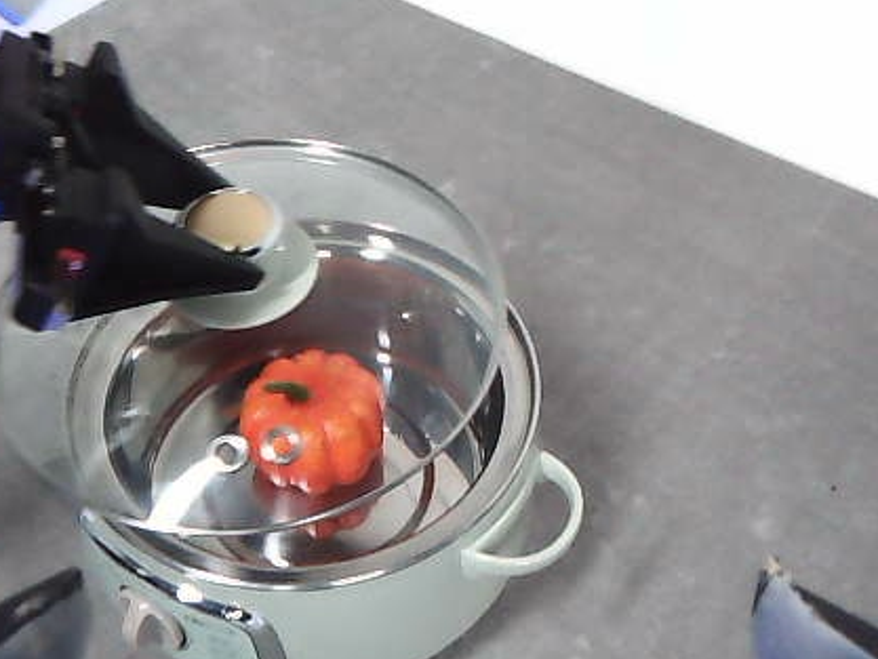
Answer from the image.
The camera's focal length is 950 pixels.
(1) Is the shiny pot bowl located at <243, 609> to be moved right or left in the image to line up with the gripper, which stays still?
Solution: right
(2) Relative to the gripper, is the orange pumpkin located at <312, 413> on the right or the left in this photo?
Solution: left
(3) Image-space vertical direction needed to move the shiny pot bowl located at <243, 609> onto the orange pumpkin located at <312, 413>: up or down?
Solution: up
